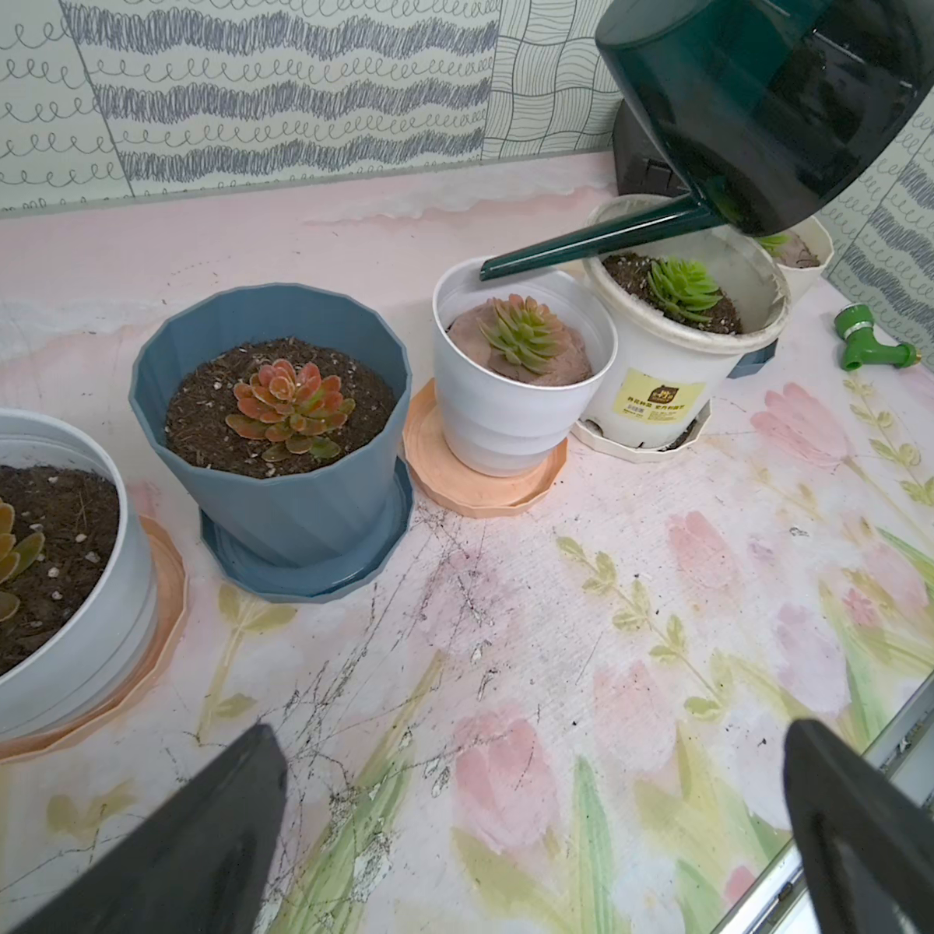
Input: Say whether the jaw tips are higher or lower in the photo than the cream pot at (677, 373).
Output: lower
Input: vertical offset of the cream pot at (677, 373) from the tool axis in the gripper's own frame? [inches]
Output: down 1.5 inches
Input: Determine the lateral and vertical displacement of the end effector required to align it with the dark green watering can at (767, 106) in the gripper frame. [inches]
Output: right 4.7 inches, up 4.6 inches
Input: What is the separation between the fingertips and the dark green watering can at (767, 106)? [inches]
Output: 11.9 inches
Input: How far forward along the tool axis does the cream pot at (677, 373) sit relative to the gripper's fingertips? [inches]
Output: 12.2 inches
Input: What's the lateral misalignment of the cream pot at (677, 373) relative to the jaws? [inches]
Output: right 4.2 inches
